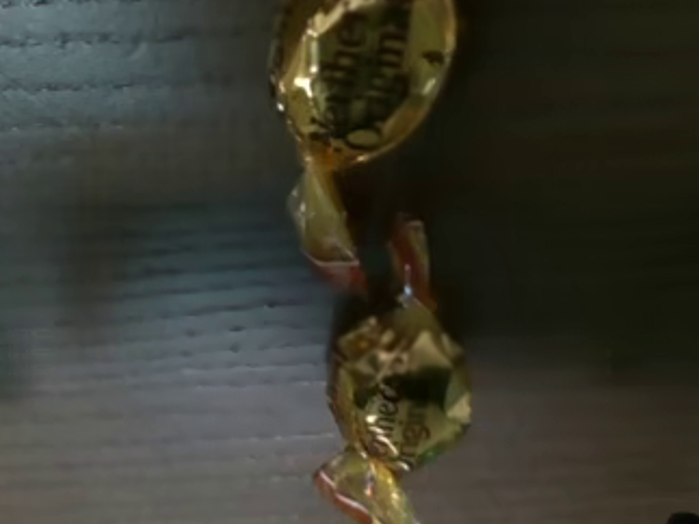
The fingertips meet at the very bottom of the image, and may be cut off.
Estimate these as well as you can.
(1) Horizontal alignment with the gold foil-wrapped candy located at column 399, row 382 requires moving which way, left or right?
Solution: The gold foil-wrapped candy located at column 399, row 382? right.
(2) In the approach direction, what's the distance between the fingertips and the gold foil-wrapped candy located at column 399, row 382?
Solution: 0.5 inches in the pointing direction.
